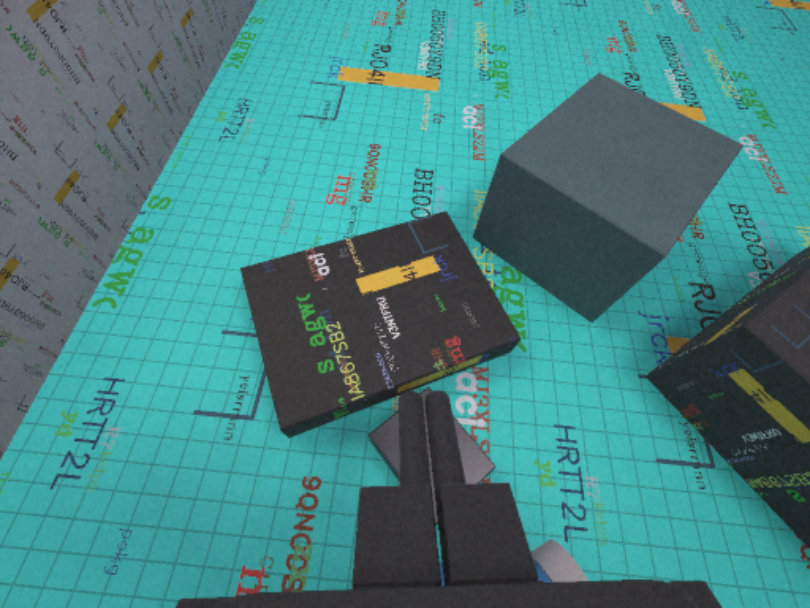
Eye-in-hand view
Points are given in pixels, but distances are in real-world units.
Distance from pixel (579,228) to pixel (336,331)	0.153 meters
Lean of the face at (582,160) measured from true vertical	90°
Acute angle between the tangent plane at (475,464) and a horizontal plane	0°
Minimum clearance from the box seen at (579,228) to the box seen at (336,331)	0.019 meters
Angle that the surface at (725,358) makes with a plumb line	0°
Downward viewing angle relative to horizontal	61°
